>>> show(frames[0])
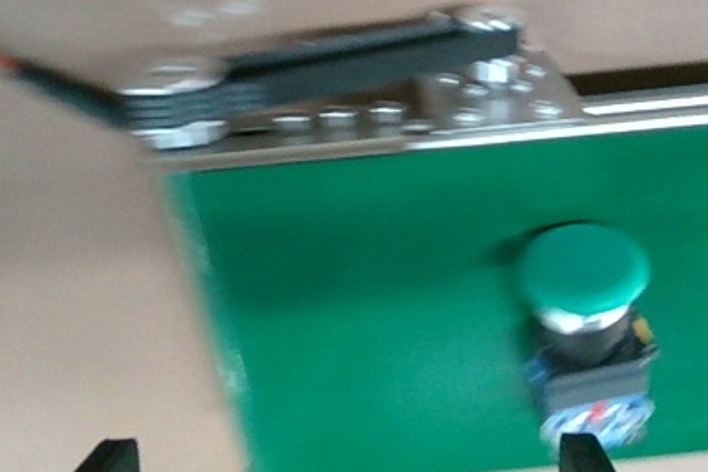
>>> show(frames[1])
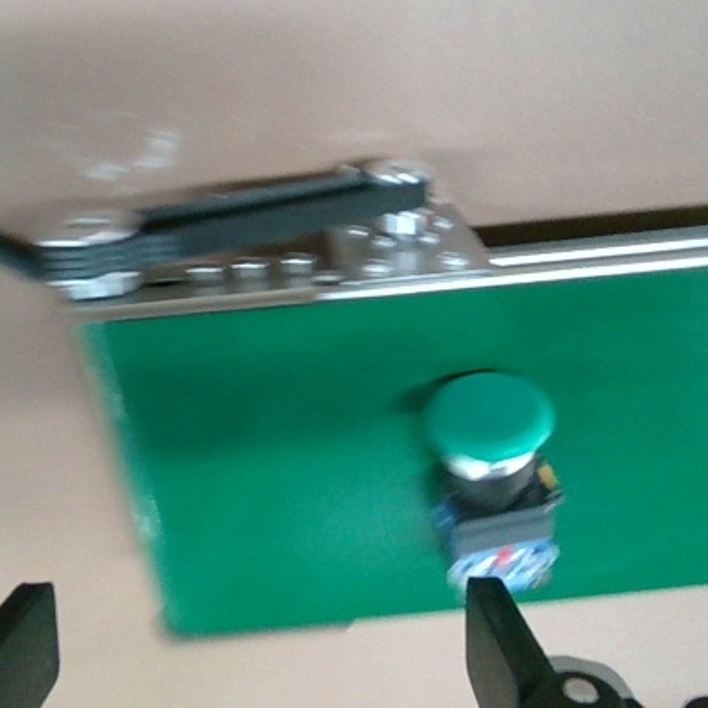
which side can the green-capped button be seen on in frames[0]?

Right.

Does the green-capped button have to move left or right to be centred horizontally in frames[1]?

Left.

